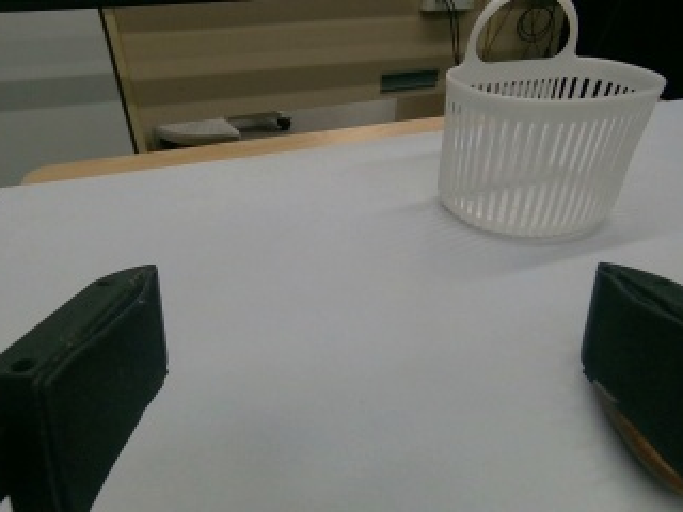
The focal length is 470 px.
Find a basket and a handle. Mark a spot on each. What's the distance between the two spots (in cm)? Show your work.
Basket: at (547, 118), depth ≈ 25.8 cm
Handle: at (470, 58), depth ≈ 30.9 cm
Gap across the image ≈ 6.1 cm
Depth gap = 30.9 − 25.8 = 5.1 cm
Total distance = √(gap across the image² + depth gap²) = √(6.1² + 5.1²) = 8.0 cm
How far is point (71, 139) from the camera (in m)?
1.281
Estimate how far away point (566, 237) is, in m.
0.313
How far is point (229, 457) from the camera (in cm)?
18.2
